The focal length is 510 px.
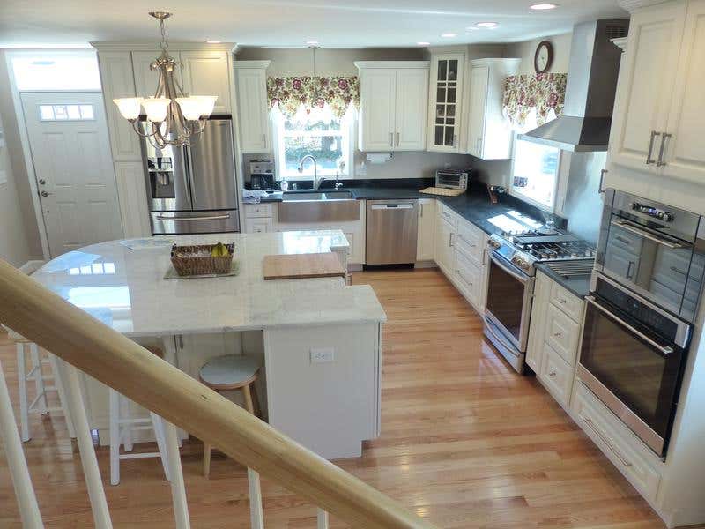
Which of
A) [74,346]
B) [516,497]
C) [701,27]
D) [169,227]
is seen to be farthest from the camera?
[169,227]

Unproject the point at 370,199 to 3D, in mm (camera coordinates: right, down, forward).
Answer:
(197, -705, 5516)

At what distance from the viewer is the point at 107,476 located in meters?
2.60

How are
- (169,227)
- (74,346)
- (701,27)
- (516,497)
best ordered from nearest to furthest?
(74,346), (701,27), (516,497), (169,227)

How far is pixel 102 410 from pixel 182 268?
917mm

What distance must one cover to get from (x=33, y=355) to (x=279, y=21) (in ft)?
8.58

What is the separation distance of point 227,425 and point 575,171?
12.5 feet

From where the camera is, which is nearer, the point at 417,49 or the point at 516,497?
the point at 516,497

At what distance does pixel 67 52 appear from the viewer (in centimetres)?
546

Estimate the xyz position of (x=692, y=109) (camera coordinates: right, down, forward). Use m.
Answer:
(1.44, -0.65, 2.15)

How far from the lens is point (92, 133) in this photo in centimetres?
577

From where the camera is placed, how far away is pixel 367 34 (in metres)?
4.07

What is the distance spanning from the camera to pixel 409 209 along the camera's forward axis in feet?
18.4

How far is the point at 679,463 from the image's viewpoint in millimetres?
2363

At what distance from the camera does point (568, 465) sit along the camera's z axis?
286 cm

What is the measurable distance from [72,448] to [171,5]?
2463mm

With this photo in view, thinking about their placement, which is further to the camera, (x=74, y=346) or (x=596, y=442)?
(x=596, y=442)

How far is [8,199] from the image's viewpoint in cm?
554

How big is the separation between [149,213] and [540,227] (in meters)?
3.79

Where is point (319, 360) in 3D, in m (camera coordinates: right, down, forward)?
(-0.17, 0.50, 2.67)

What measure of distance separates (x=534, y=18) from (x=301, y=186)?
11.1ft

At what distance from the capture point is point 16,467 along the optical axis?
0.64m

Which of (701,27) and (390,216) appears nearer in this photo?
(701,27)
